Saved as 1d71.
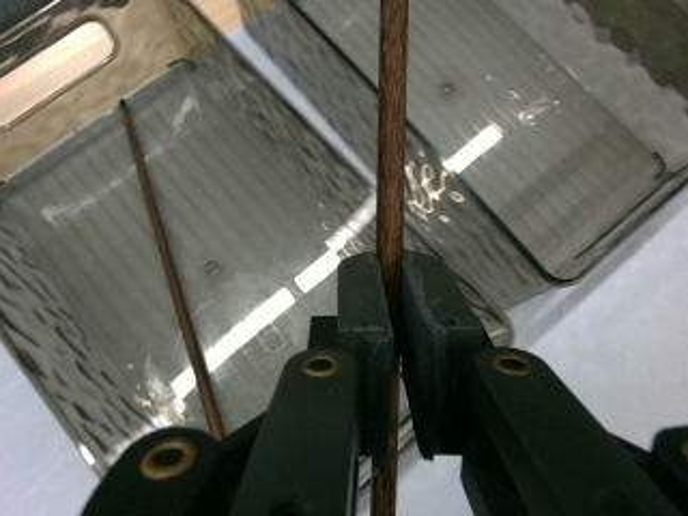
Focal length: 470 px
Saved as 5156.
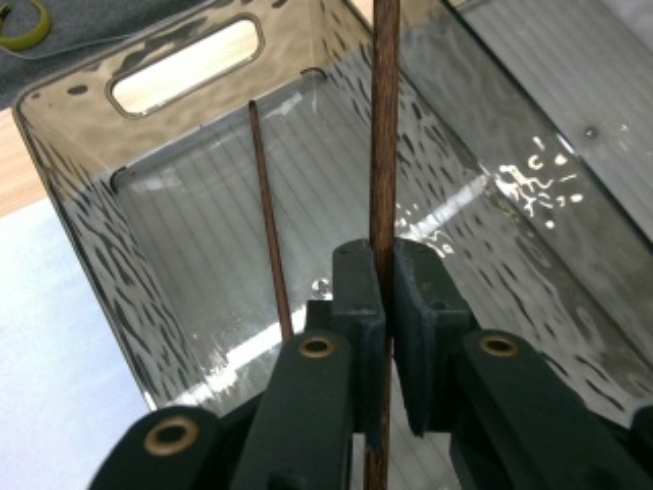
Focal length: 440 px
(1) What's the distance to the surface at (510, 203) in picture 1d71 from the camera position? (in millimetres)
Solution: 280 mm
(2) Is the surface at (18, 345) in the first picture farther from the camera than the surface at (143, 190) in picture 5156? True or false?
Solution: false
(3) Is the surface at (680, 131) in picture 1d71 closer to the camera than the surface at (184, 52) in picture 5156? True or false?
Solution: false
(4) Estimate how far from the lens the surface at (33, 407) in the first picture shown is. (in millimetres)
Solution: 247 mm
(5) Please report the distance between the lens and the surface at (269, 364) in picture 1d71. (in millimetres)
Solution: 251 mm
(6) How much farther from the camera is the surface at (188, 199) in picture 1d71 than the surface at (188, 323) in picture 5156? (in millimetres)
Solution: 42 mm
